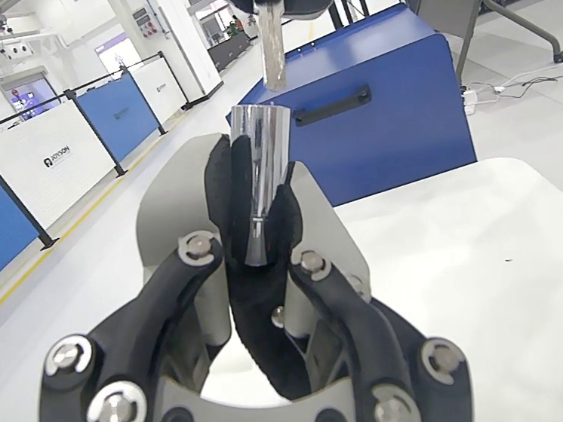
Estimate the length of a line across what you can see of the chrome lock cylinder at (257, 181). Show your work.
Physical size ≈ 5.3 cm
Edges: (254, 266), (260, 104)
Size in the image = √((260 - 254)² + (266 - 104)²) = 162 px
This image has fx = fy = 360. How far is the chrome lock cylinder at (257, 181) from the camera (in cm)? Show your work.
Distance = focal length × physical size / size in the image = 360 × 5.3 / 162 = 11.8 cm
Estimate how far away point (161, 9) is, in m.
5.457
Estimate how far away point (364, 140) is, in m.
0.652
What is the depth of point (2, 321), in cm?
232.6
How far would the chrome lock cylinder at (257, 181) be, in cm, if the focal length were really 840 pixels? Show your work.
Distance = focal length × physical size / size in the image = 840 × 5.3 / 162 = 27.5 cm
